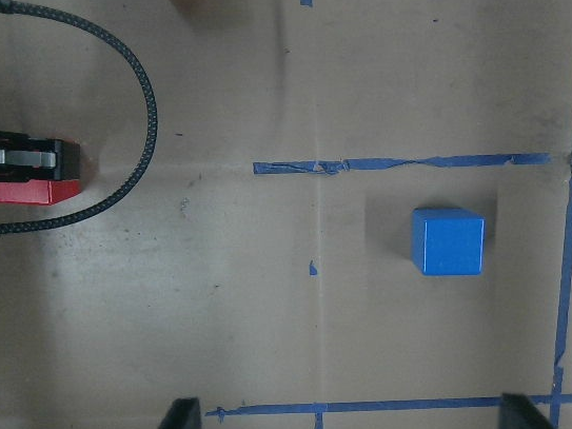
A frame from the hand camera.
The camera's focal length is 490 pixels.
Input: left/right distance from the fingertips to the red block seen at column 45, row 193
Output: Left 0.224 m
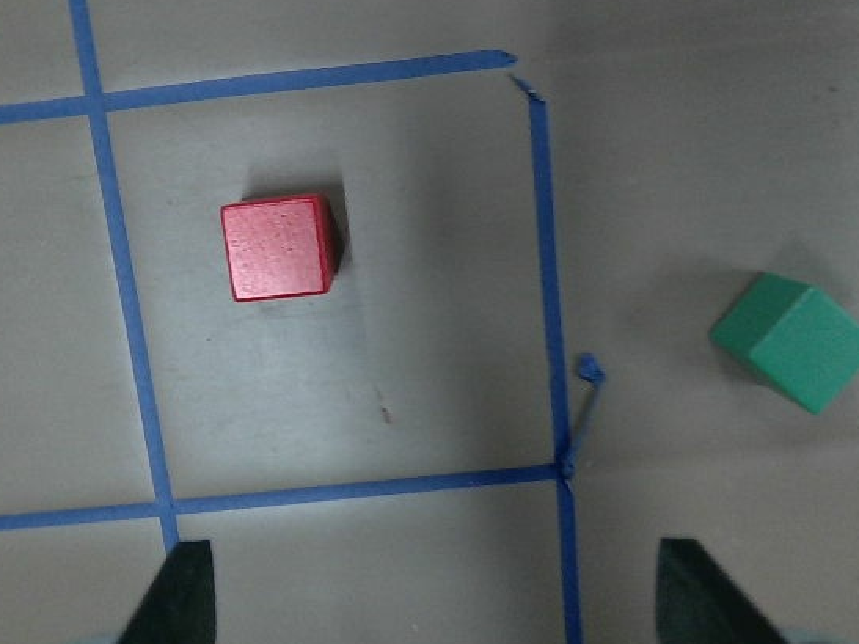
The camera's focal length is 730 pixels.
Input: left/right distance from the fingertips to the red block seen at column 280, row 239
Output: Left 0.065 m
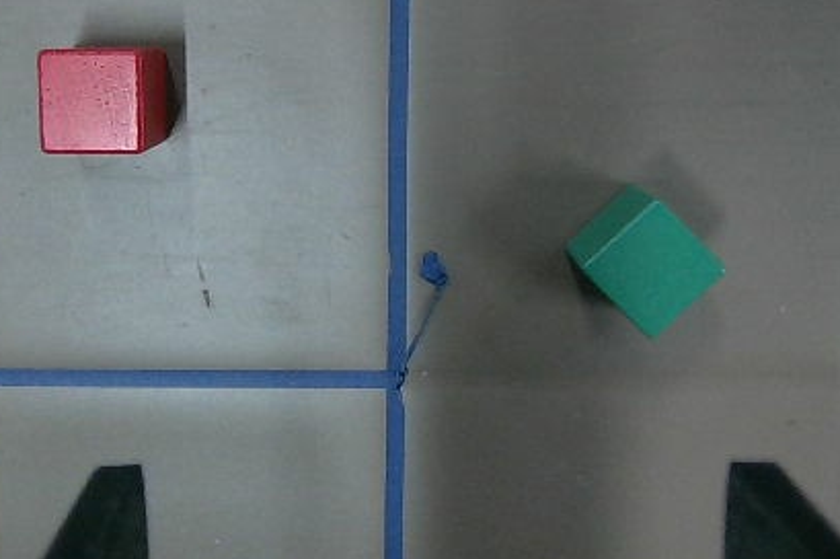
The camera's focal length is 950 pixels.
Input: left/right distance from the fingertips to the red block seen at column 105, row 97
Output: Left 0.137 m
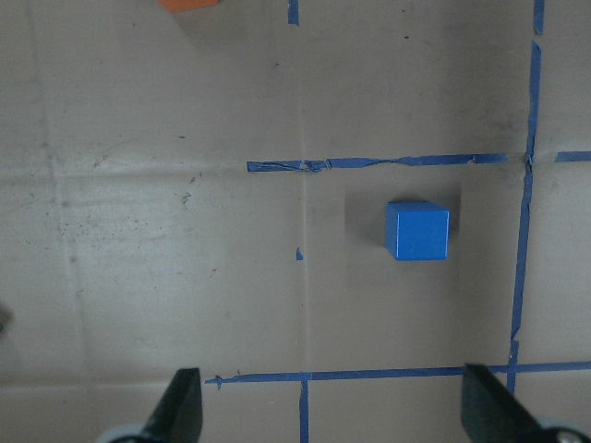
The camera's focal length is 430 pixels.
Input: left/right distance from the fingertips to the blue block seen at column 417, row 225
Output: Right 0.100 m
